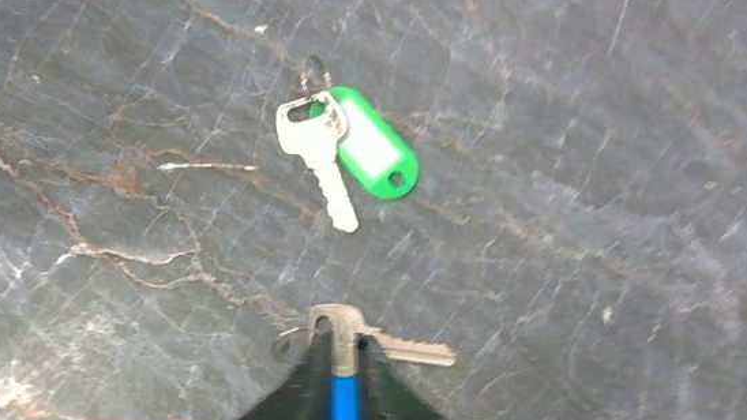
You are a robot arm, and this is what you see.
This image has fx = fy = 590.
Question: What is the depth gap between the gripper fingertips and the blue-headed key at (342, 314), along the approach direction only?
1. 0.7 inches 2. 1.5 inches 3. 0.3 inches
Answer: 2.

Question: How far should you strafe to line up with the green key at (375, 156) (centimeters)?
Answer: 1.1 centimeters to the right

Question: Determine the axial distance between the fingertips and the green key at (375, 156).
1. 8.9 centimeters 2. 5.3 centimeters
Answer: 1.

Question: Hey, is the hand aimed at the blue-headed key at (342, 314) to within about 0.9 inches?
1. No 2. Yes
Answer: 1.

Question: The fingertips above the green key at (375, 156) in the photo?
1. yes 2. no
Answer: 2.

